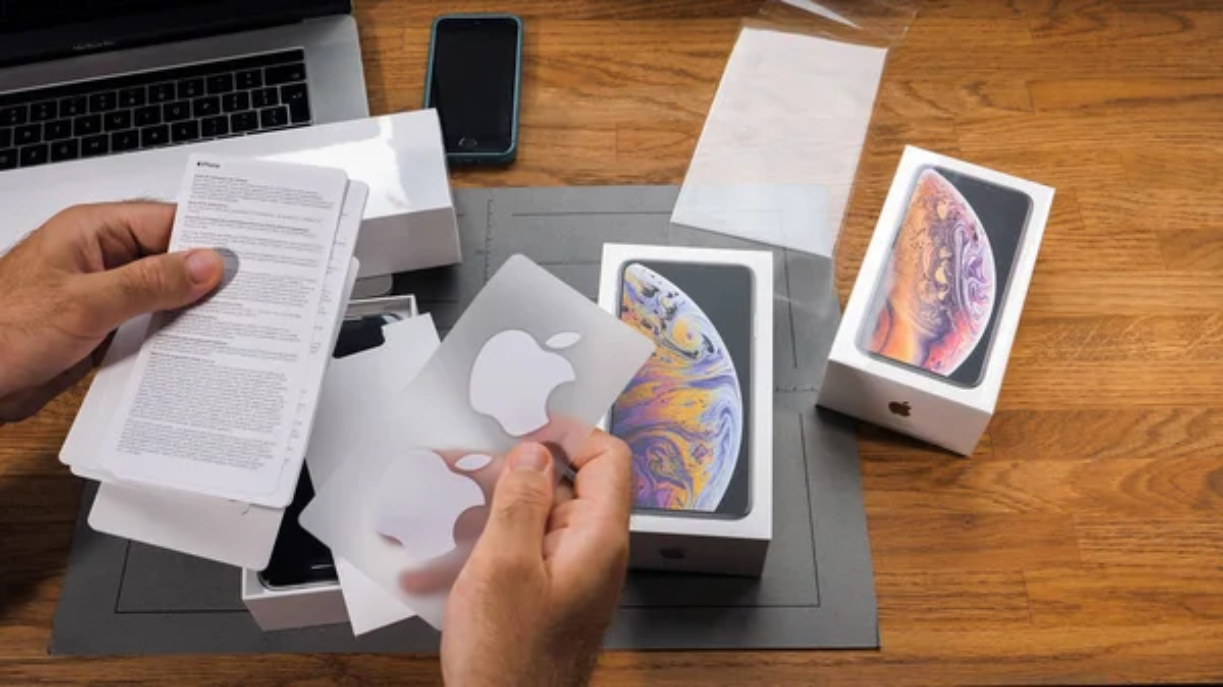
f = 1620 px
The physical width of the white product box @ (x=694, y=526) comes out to 8.5 centimetres.
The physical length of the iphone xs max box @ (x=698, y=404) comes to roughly 17.4 centimetres.
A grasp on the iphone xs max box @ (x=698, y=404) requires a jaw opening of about 8.6 centimetres.
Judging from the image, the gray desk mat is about 43.0 centimetres long.
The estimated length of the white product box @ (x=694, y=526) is 16.8 centimetres.
